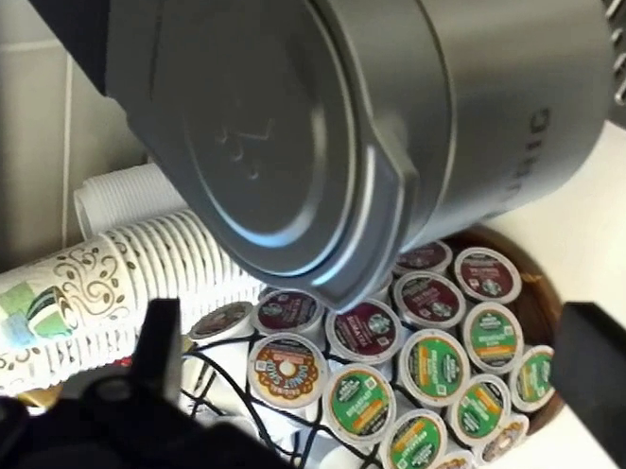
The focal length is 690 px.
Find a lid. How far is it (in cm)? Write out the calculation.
Location: (488, 276)
Edges: (453, 271), (520, 278)
Span in pixels = sqrt((520 - 453)^2 + (278 - 271)^2) = 67 px
True span ≈ 5.2 cm
Distance from the camera = focal length * true span / span in pixels = 690 * 5.2 / 67 = 53.6 cm
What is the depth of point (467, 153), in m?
0.22
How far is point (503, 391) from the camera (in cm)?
47.3
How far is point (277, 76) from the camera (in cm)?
21.4
